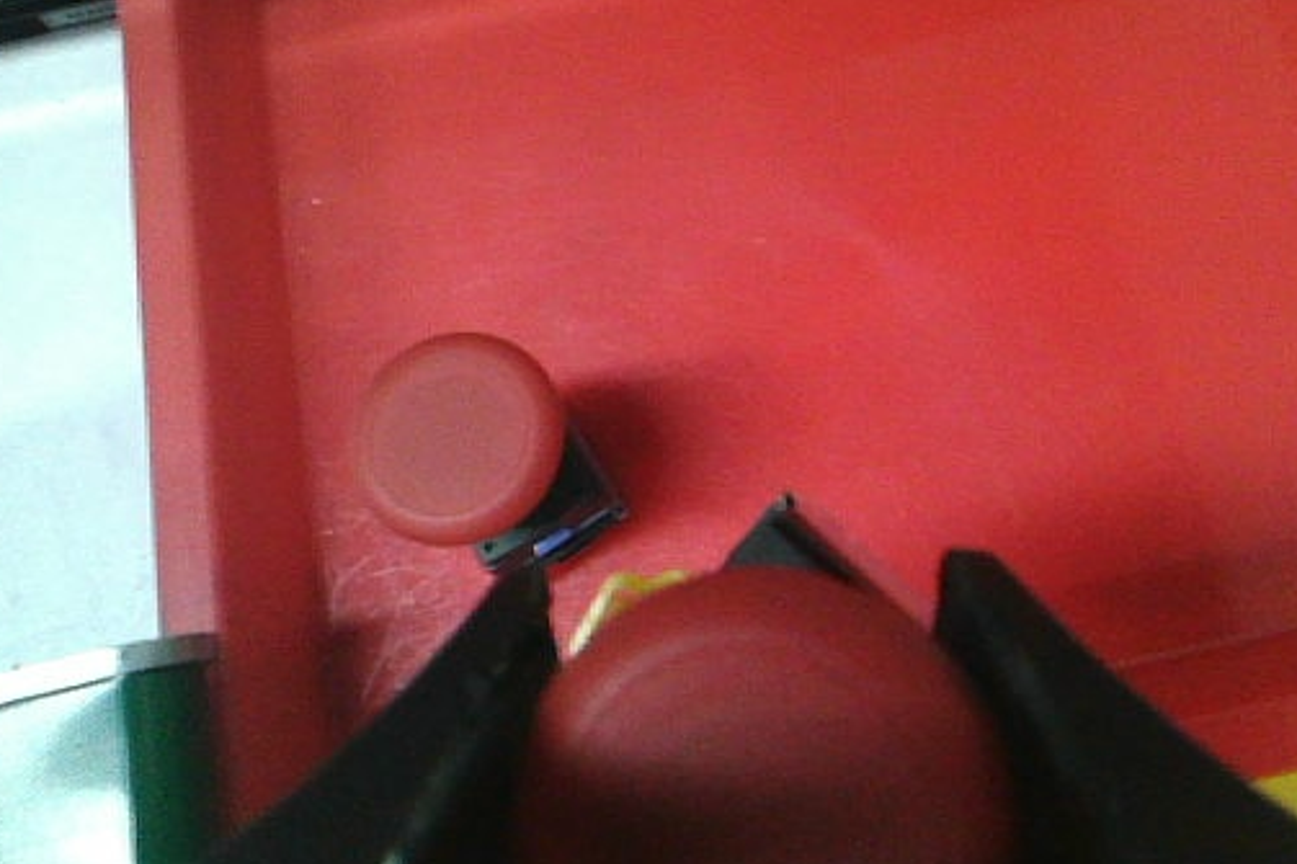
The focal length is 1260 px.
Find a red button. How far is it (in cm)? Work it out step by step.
Pixel: (462, 444)
Opposite edges: (461, 333), (461, 542)
Span in pixels = 542 − 333 = 209 px
Physical span ≈ 3.7 cm
Depth = focal length × physical span / span in pixels = 1260 × 3.7 / 209 = 22.3 cm
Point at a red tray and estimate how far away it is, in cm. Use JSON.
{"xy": [1017, 137], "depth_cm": 30.7}
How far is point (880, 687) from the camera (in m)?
0.088
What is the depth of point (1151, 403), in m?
0.287
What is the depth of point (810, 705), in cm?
8.7
